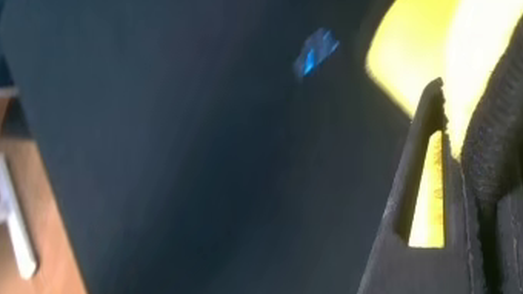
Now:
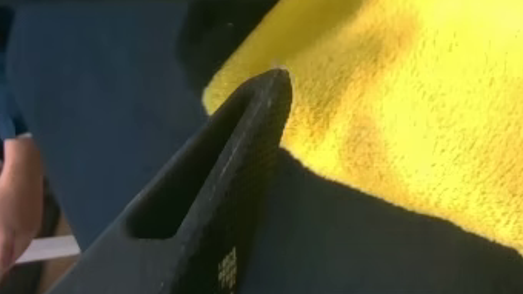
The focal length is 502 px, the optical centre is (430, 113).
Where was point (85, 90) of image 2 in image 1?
[101, 65]
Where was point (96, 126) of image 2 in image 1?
[109, 106]
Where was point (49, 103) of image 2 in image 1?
[53, 72]
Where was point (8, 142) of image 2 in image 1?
out of view
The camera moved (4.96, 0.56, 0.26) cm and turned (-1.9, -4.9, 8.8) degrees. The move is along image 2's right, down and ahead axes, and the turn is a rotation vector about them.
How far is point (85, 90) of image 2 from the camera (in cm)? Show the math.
Match in image 1: (101, 65)
Lens distortion: small
Without the rotation = (101, 65) rotated by (1.9, 4.9, -8.8) degrees = (154, 96)
Parallax in x = 154 - 85 = 69 px
Pixels from centre = 154 - 430 = -276 px
Depth = (focal length * move right - pixels from centre * move ahead) / parallax = (502 * 4.96 - (-276) * 0.26) / 69 = (2489.92 - (-71.76)) / 69 = 2561.68 / 69 = 37.1 cm
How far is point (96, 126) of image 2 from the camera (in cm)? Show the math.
Match in image 1: (109, 106)
Lens distortion: small
Without the rotation = (109, 106) rotated by (1.9, 4.9, -8.8) degrees = (168, 134)
Parallax in x = 168 - 96 = 72 px
Pixels from centre = 168 - 430 = -262 px
Depth = (focal length * move right - pixels from centre * move ahead) / parallax = (502 * 4.96 - (-262) * 0.26) / 72 = (2489.92 - (-68.12)) / 72 = 2558.04 / 72 = 35.5 cm
